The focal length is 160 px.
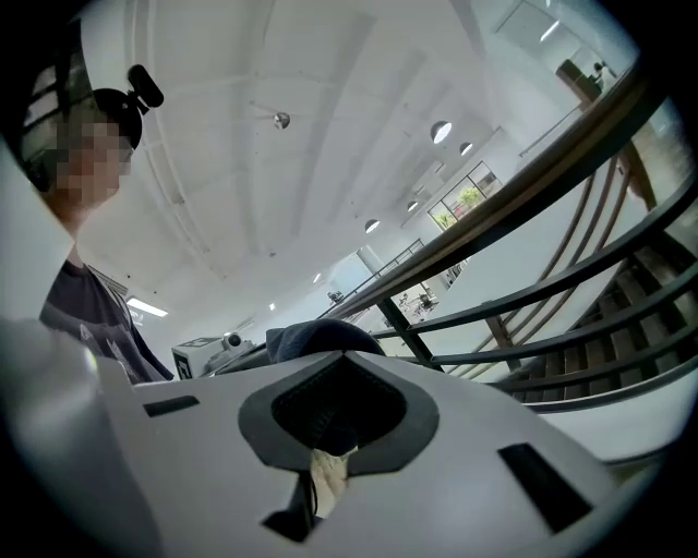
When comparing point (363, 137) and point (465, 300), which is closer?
point (465, 300)

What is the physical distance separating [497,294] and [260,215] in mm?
4306

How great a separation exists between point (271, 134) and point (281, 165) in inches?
25.43

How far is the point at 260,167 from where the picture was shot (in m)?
2.351

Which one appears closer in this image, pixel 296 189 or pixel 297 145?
pixel 297 145

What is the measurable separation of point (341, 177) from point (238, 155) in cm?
246.7

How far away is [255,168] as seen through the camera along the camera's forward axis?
2.316 meters

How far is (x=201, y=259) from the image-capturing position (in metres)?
2.907

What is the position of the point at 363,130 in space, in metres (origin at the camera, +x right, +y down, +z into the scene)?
(0.331, -3.111, 2.829)

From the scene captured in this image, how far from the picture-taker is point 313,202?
3914 millimetres

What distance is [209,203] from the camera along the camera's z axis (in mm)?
2190

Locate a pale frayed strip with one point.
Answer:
(326, 477)

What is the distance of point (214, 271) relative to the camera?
3.456 metres

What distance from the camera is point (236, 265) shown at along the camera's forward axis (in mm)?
3862

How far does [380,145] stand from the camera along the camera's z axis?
11.207ft

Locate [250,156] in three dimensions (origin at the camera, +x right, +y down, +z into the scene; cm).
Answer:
(-156.5, -192.0, 206.7)

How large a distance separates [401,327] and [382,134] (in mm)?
4380
